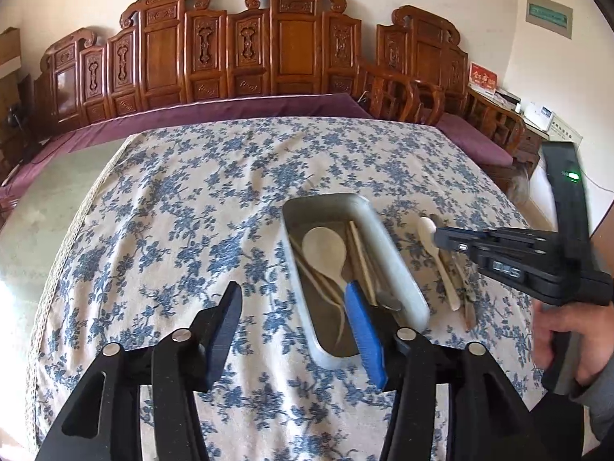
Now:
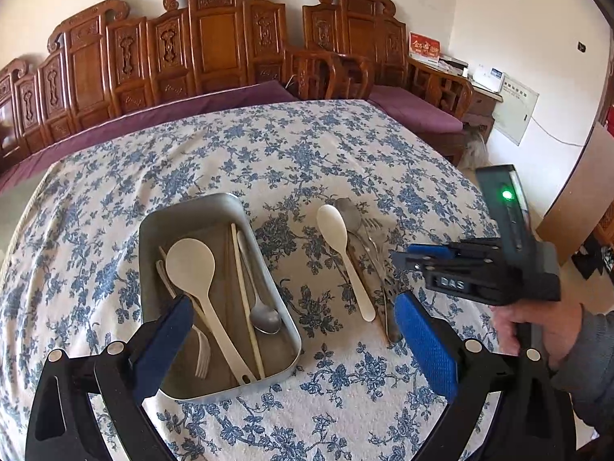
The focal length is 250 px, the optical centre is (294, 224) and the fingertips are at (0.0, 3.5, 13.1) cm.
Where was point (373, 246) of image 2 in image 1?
[455, 255]
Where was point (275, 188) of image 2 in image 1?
[379, 196]
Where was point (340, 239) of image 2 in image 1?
[434, 246]
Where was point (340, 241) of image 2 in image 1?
[434, 247]
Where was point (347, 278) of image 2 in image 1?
[439, 276]
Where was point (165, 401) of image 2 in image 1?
[298, 367]
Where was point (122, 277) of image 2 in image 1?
[247, 253]
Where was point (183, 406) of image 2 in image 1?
[313, 373]
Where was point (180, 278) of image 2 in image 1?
[315, 261]
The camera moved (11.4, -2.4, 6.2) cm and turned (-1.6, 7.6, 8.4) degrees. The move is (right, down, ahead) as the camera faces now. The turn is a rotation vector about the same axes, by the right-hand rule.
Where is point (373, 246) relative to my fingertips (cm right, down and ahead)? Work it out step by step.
Same point in image 1: (455, 255)
Lens distortion: too large to triangulate
Estimated depth: about 30.9 cm
Right of the camera: about 10.2 cm
Down from the camera: about 2.9 cm
From the fingertips = (right, down, depth) - fingertips = (10.2, 2.9, 30.9) - (0.0, 3.5, 13.1) = (10.2, -0.6, 17.8) cm
Is that point where the fingertips would close? no
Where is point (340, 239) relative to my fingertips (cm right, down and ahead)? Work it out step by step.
Same point in image 1: (434, 246)
Lens distortion: too large to triangulate
Estimated depth: about 30.4 cm
Right of the camera = (x - centre x) * depth / focal length = (340 - 294) * 30.4 / 250 = 5.6 cm
Down from the camera = (y - centre y) * depth / focal length = (239 - 224) * 30.4 / 250 = 1.8 cm
From the fingertips = (right, down, depth) - fingertips = (5.6, 1.8, 30.4) - (0.0, 3.5, 13.1) = (5.6, -1.7, 17.3) cm
Is that point where the fingertips would close? no
